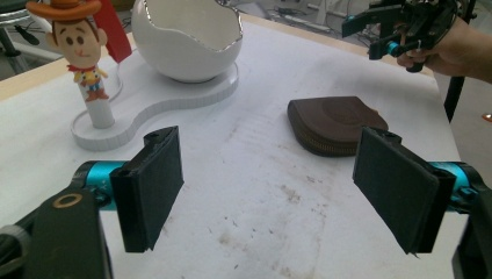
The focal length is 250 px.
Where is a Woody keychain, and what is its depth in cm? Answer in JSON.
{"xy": [76, 37], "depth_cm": 16.7}
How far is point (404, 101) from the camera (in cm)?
41.4
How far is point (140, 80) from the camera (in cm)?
32.0
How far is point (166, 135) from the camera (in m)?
0.094
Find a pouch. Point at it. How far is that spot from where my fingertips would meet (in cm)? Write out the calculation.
Where the fingertips would meet: pixel (268, 153), depth ≈ 11.2 cm
Pouch: pixel (328, 119), depth ≈ 28.7 cm
Forward = object depth − fingertip depth = 28.7 − 11.2 = 17.5 cm
Right of the fingertips ≈ 8.5 cm
Down from the fingertips ≈ -2.9 cm
Total distance = √(forward² + right² + down²) = √(17.5² + 8.5² + (-2.9)²) = 19.7 cm
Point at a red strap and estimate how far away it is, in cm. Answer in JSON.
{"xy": [107, 20], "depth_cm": 18.8}
